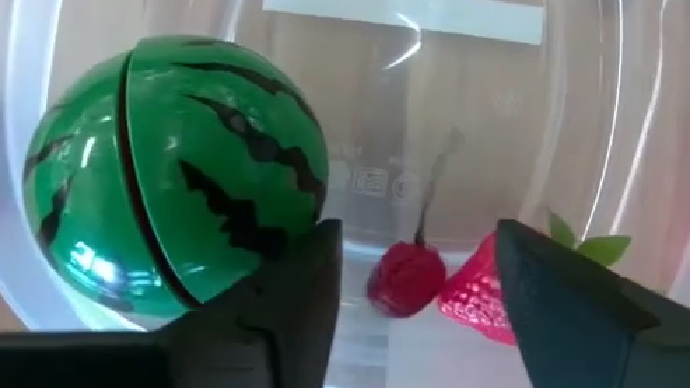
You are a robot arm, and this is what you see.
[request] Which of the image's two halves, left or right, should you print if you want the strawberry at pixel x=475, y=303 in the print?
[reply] right
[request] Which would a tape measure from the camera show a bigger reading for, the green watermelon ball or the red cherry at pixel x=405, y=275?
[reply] the red cherry
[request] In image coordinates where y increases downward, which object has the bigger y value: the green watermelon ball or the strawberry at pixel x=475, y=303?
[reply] the strawberry
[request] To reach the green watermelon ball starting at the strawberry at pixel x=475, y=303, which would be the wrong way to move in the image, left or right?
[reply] right
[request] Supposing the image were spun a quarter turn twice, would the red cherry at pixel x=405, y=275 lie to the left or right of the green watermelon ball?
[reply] left
